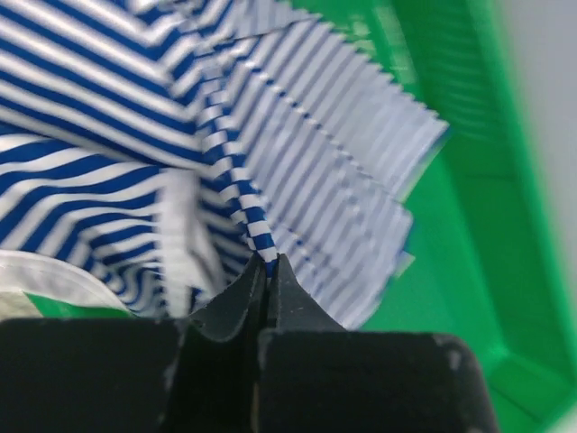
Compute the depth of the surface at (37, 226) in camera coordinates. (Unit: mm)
151
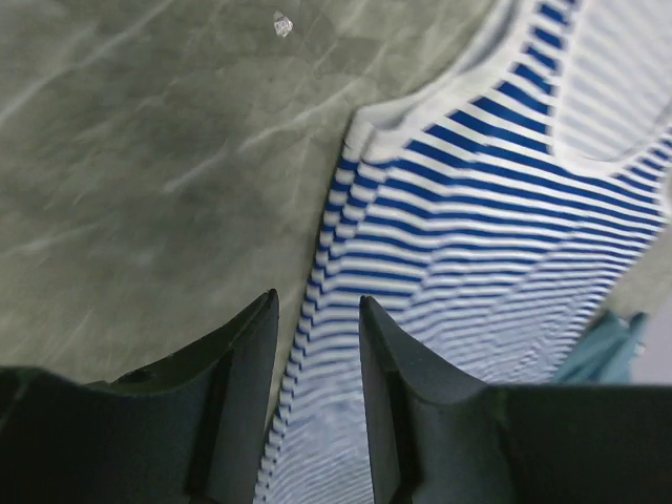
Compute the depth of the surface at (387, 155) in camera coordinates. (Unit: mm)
182
